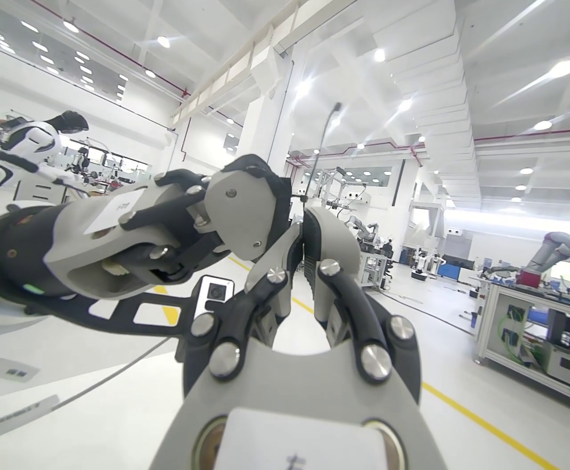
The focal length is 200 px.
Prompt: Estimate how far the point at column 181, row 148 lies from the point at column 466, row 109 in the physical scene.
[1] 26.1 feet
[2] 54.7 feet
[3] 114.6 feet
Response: 1

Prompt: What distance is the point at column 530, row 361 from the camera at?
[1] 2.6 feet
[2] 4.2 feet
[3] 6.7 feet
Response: 3

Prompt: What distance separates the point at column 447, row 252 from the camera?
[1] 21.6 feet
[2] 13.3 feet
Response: 1

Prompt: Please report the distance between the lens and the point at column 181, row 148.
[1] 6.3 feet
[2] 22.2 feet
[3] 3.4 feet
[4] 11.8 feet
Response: 2

